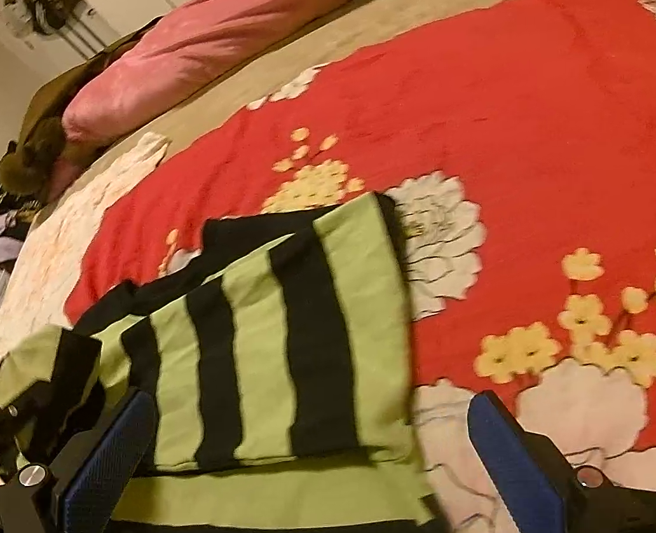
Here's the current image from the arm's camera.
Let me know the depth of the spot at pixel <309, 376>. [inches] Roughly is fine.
approximately 9 inches
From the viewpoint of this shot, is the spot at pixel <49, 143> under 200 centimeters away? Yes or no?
yes
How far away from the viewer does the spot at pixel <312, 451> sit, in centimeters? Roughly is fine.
approximately 18 centimeters
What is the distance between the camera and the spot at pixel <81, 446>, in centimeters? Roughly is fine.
approximately 7 centimeters
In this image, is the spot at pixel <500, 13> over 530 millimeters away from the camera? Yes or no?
no
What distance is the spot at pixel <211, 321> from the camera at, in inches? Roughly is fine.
approximately 11 inches
